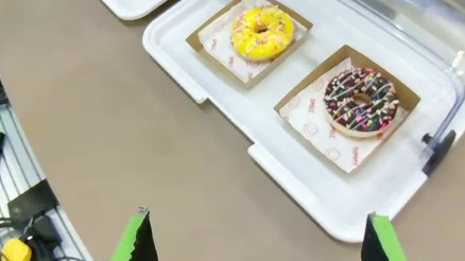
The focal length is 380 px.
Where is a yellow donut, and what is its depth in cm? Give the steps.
Position in the image: (263, 30)
Edges: (240, 54), (283, 11)
Span in the image = sqrt((283 - 240)**2 + (54 - 11)**2) = 61 px
Real span ~ 9.1 cm
Distance = focal length * real span / span in the image = 380 * 9.1 / 61 = 56.7 cm
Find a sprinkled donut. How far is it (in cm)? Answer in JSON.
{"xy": [360, 99], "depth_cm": 45.8}
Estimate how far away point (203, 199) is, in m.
0.47
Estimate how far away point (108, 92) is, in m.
0.58
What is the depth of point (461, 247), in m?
0.39
